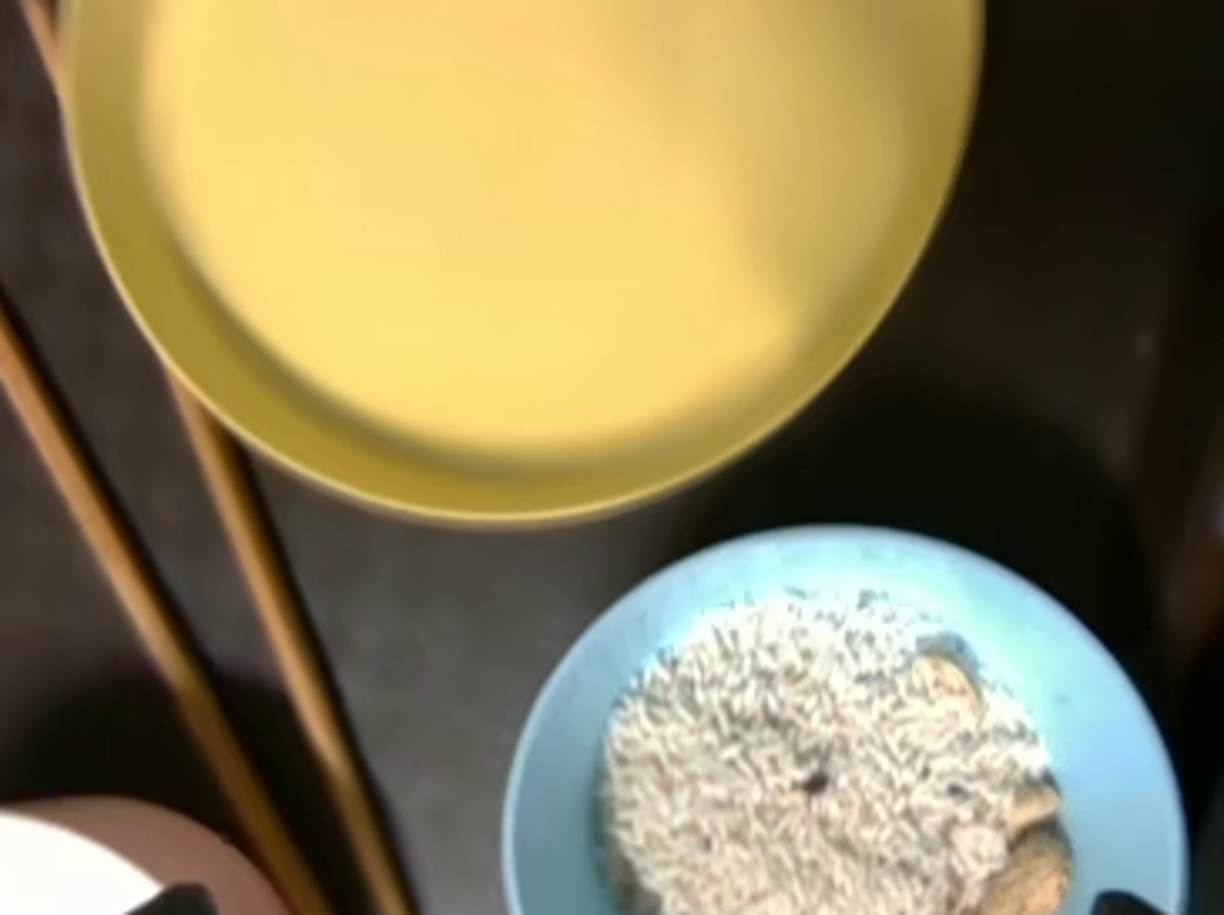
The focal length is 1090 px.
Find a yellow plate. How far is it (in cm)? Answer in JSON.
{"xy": [508, 222], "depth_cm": 23.4}
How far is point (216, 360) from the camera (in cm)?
23.5
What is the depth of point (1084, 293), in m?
0.222
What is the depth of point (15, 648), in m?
0.261
